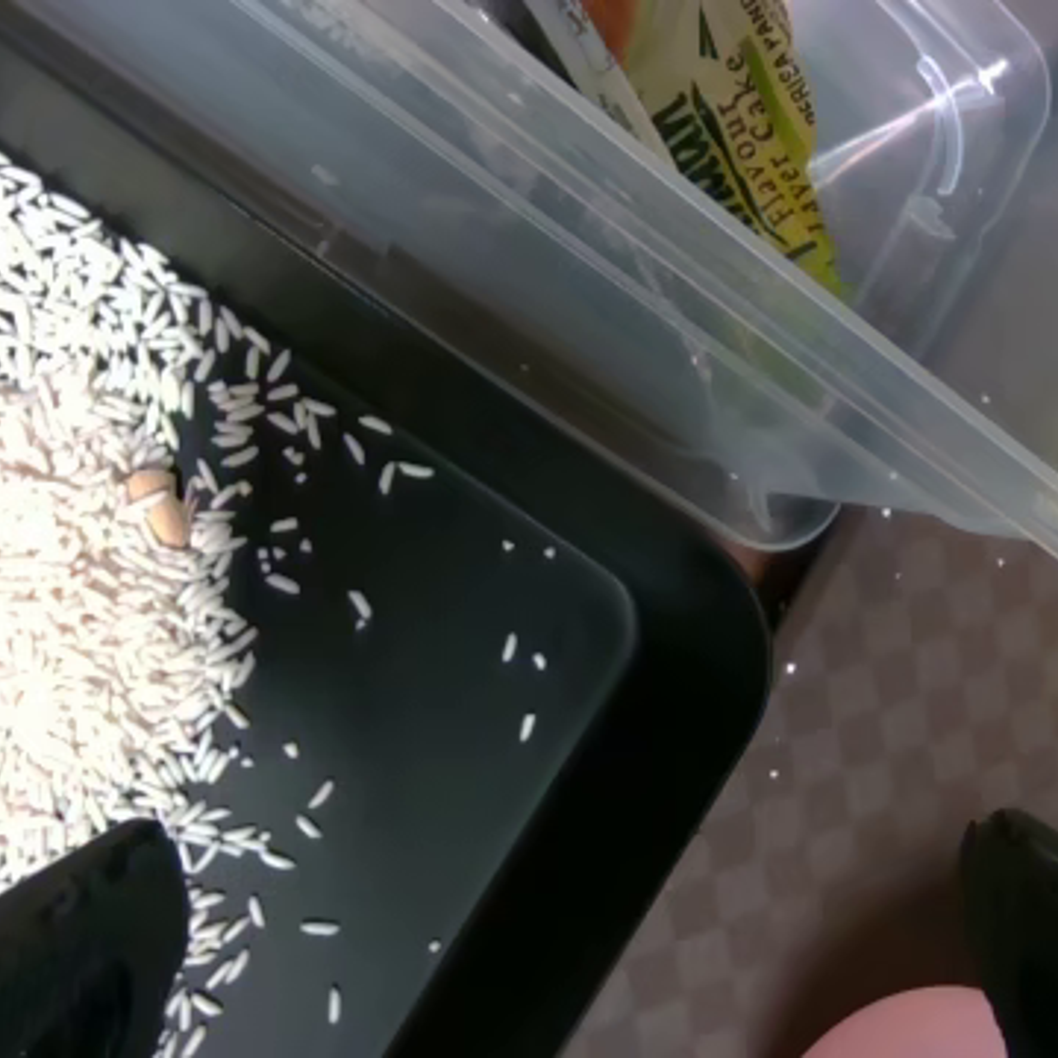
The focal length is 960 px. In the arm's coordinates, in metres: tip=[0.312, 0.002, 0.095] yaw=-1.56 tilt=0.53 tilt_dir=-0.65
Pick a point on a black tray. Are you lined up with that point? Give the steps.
Black tray: pixel (495, 850)
Where the gripper would land: (388, 673)
Offset right in the image ≈ 0.023 m
Offset up in the image ≈ -0.039 m
Image right, in the arm's axes = (cos(yaw), sin(yaw)) = (cos(-1.56), sin(-1.56)) = (0.011, -1.000)
Image up, in the arm's axes = (-sin(yaw), cos(yaw)) = (1.000, 0.011)
Move = offset right · image right + offset up · image up = 0.023 · (0.011, -1.000) + (-0.039) · (1.000, 0.011) = (-0.039, -0.023) m
Goal = tip + move = (0.312, 0.002) + (-0.039, -0.023) = (0.273, -0.021) m
Length of the move = √((-0.039)² + (-0.023)²) = 0.045 m
Lined up (within 0.02 m)? 0.045 ≥ 0.02, so no
